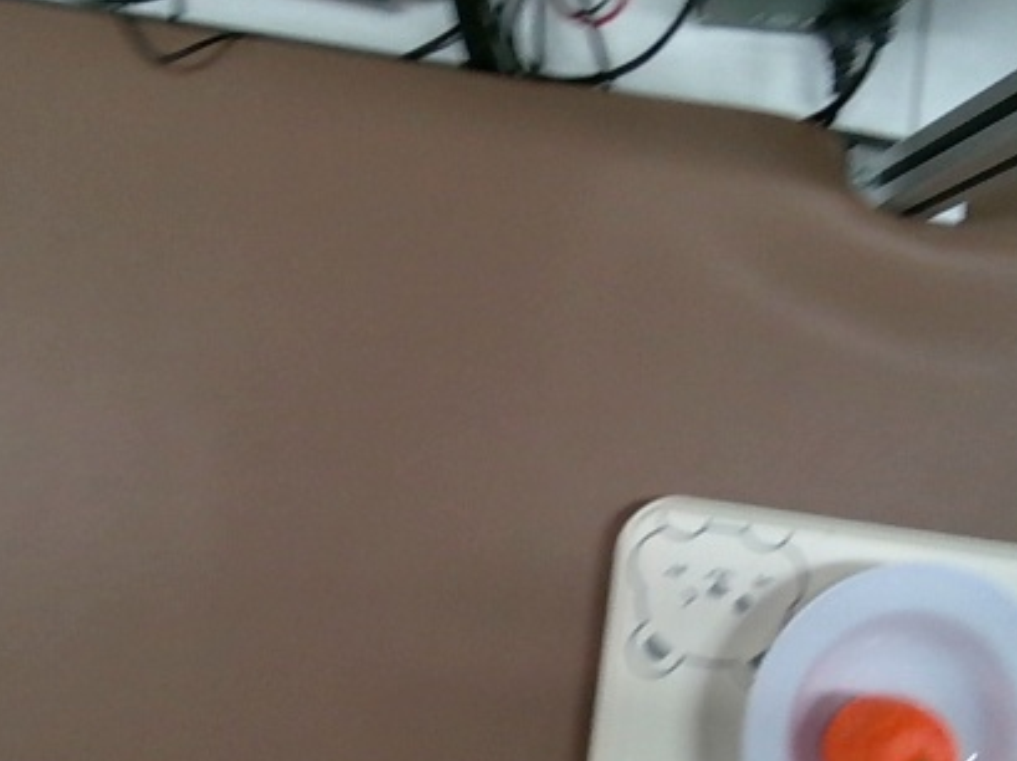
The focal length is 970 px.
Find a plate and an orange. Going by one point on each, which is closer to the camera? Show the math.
Plate: at (1005, 660), depth ≈ 62.6 cm
Orange: at (886, 754), depth ≈ 56.9 cm
Comparison: 56.9 < 62.6
Closer to the camera: orange
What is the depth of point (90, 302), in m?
0.56
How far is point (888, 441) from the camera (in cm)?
62.2
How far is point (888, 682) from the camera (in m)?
0.62
